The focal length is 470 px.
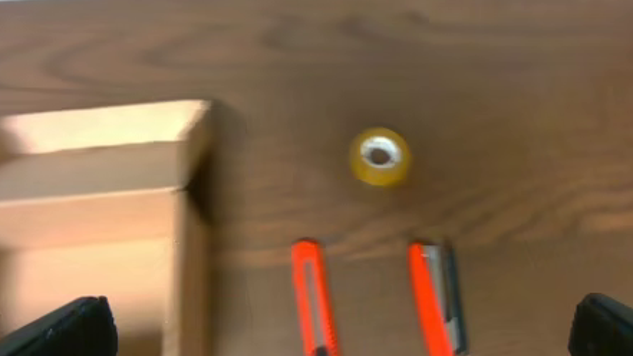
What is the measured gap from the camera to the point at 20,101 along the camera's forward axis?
0.49 m

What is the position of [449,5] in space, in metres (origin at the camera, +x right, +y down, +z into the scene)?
(0.160, -0.207, 0.543)

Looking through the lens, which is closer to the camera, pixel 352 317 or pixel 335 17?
pixel 352 317

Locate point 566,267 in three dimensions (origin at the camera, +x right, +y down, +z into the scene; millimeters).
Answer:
(229, 82, 419)

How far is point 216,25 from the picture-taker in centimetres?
53.1

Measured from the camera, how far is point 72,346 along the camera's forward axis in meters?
0.08

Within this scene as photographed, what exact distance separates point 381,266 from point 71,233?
0.27 metres

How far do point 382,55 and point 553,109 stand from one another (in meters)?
0.19

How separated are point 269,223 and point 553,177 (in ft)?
0.93

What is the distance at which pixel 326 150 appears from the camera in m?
0.47

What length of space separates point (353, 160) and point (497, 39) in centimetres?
23.4

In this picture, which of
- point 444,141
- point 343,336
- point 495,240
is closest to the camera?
point 343,336

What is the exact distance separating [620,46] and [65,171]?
23.50 inches

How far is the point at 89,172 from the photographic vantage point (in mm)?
390

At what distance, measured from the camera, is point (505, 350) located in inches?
15.42

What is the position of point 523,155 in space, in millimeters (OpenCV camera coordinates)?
(210, -23, 464)

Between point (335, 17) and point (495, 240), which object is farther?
point (335, 17)

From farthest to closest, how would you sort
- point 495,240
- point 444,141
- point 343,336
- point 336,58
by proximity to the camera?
point 336,58, point 444,141, point 495,240, point 343,336

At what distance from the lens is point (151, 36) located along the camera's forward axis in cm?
52.3

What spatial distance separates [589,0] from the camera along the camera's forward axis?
0.55 metres

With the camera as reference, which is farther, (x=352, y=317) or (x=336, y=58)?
(x=336, y=58)

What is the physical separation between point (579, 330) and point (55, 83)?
540mm

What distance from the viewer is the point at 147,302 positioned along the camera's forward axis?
409 millimetres
